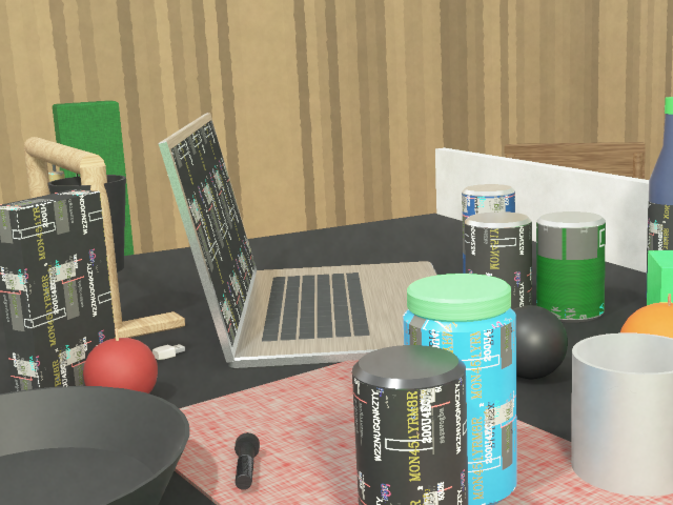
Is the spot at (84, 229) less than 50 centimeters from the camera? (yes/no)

No.

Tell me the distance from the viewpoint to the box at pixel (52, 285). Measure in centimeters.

80.0

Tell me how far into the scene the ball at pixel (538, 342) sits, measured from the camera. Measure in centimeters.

79.8

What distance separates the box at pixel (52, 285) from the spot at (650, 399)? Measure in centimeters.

50.0

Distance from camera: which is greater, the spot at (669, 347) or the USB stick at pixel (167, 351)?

USB stick at pixel (167, 351)

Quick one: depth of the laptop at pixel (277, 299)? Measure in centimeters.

109.3

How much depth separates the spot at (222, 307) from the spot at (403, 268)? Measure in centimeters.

30.6

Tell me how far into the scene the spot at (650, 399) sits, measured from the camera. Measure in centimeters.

59.1

